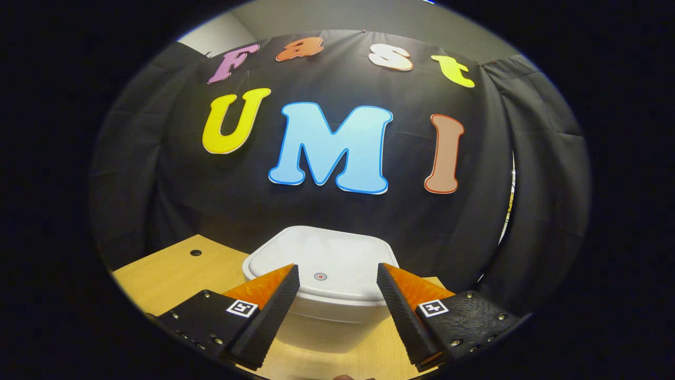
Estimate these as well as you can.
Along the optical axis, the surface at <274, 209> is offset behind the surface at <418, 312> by 0.450 m.
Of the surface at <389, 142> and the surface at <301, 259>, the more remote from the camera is the surface at <389, 142>.
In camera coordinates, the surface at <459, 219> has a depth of 0.504 m.
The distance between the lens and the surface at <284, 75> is 0.459 m.
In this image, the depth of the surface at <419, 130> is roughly 0.441 m.
